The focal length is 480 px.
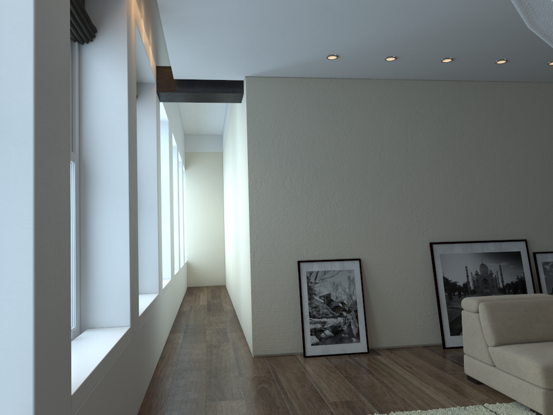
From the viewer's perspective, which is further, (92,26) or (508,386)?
(508,386)

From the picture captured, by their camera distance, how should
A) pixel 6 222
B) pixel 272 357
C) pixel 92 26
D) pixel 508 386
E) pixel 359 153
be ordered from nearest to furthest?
pixel 6 222, pixel 92 26, pixel 508 386, pixel 272 357, pixel 359 153

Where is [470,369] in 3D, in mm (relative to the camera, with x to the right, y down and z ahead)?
(1604, 1340, 3967)

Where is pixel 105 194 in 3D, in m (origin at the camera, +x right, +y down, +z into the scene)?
(-1.18, -0.09, 3.29)

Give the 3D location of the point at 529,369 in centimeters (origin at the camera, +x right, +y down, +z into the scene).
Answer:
(170, 109, 322)

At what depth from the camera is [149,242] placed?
5.22 m

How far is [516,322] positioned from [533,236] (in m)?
2.25

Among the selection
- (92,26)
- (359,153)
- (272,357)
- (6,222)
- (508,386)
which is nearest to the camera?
(6,222)

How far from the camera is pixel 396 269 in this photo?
5308 millimetres

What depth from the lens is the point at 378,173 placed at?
17.5ft

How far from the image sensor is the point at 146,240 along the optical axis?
17.1ft

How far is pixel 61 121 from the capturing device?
1.78 metres

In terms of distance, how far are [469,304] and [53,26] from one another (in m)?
3.60

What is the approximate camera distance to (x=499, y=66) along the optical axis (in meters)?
5.10

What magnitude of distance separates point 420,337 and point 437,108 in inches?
102

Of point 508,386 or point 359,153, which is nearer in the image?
point 508,386

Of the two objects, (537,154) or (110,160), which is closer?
(110,160)

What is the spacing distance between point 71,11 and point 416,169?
3858mm

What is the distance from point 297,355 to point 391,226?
174cm

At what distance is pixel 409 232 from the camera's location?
17.6 ft

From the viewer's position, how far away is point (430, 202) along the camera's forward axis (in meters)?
5.41

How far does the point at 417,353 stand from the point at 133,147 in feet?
11.5

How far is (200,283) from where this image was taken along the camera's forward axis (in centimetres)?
1232
